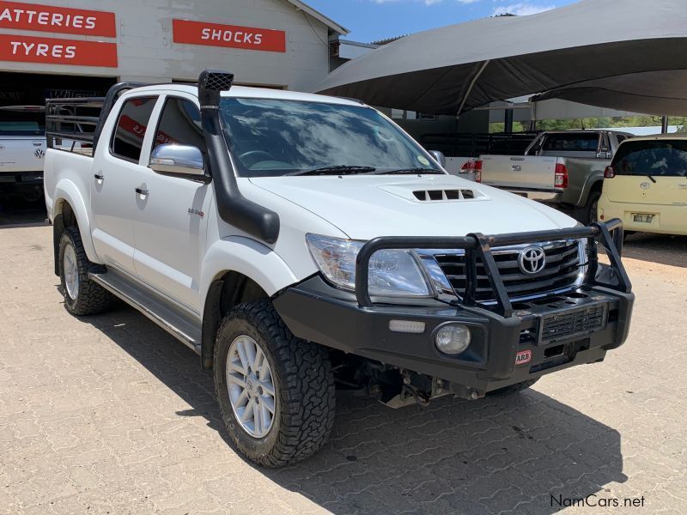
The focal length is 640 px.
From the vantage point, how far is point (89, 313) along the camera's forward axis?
5758 millimetres

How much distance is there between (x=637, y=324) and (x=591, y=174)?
6.19 metres

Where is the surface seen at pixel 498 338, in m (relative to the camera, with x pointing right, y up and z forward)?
(0.63, -0.33, 2.62)

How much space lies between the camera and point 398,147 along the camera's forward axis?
4.48 m

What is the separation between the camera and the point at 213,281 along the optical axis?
348cm

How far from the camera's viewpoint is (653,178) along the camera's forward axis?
9.52 metres

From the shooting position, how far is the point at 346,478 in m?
3.23

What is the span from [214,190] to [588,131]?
1049 centimetres

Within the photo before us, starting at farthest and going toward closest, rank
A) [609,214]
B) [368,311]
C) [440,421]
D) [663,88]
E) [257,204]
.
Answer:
[663,88] > [609,214] > [440,421] > [257,204] > [368,311]

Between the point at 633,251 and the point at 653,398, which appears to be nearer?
the point at 653,398

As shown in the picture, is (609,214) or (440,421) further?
(609,214)

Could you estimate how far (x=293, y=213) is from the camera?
3016 millimetres

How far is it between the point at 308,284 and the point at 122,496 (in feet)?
4.41

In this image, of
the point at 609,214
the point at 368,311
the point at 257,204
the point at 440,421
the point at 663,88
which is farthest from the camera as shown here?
the point at 663,88

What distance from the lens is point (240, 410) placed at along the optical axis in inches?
134

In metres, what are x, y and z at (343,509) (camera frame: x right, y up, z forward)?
(0.00, -1.16, 2.96)

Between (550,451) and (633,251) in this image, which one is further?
(633,251)

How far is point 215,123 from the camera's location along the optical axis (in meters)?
3.67

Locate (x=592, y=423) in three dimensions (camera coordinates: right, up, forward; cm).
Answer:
(152, -102, 394)

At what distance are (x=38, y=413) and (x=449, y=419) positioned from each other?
8.17ft

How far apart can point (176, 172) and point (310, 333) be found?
1.37 metres

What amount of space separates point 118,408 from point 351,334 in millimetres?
1973

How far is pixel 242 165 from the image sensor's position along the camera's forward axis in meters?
3.55
